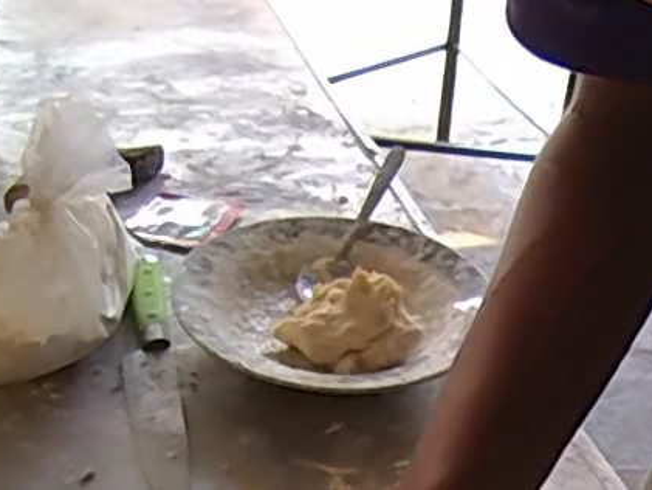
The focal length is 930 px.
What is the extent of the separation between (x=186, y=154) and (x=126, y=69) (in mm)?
237

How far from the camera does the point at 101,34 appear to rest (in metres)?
1.150

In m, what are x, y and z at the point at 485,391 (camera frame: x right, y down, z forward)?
(0.061, 0.056, 0.357)

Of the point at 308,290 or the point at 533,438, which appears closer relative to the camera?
the point at 533,438

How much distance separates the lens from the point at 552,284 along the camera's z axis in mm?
373

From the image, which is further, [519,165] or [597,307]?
[519,165]

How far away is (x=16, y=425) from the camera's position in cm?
51.7

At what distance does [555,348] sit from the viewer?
36.7 centimetres

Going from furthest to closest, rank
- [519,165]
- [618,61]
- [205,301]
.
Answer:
[519,165], [205,301], [618,61]

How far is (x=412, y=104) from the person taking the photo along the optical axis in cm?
270.6

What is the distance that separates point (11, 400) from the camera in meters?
0.533

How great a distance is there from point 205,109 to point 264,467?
53.4 centimetres

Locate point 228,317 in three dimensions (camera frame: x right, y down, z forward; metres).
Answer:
(-0.062, 0.046, 0.593)

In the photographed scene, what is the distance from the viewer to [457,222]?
7.265 ft

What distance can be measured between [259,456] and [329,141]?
18.27 inches

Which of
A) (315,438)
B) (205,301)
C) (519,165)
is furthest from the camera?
(519,165)

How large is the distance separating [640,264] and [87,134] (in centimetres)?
26.5

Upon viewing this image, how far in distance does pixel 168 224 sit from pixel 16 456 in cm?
26.9

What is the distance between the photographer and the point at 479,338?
1.238 ft

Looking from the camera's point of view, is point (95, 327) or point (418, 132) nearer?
point (95, 327)

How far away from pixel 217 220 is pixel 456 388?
0.418 m

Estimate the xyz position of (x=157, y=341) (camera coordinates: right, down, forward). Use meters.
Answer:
(-0.106, 0.061, 0.581)

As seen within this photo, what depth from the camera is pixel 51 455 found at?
1.637 ft
